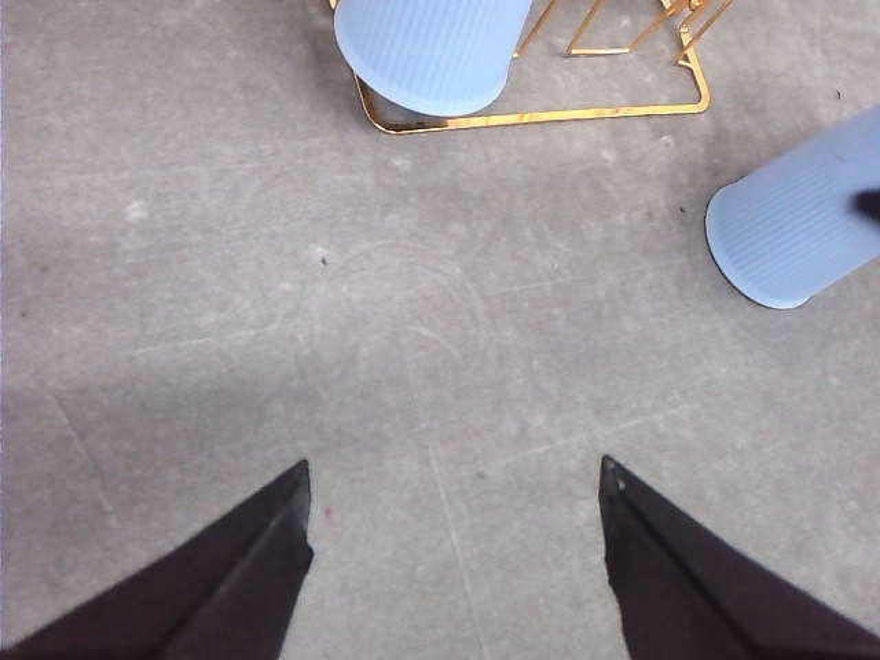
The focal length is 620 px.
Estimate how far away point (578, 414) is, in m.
0.309
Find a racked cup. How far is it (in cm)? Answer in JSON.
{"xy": [433, 47], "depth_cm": 25.7}
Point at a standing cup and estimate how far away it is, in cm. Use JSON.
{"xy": [796, 227], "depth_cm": 32.7}
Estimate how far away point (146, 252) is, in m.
0.266
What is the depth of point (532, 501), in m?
0.288
